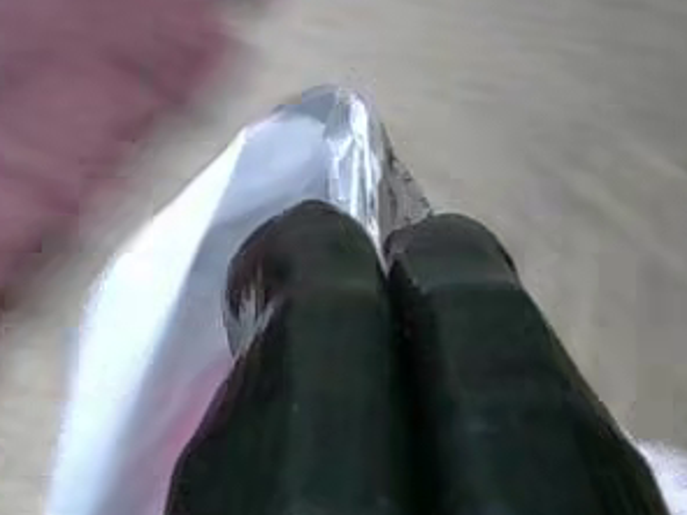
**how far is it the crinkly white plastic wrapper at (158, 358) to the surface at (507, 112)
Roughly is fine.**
31in

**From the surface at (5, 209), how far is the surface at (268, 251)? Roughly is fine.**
24in

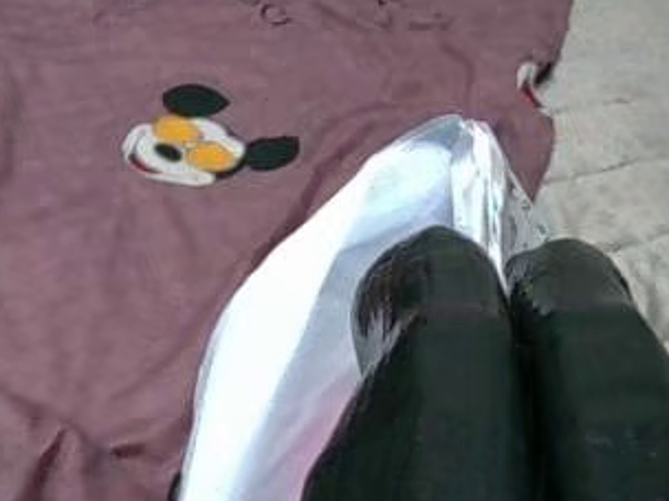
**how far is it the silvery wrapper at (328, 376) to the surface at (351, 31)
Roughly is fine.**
31in

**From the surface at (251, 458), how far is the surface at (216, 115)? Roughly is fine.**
27in

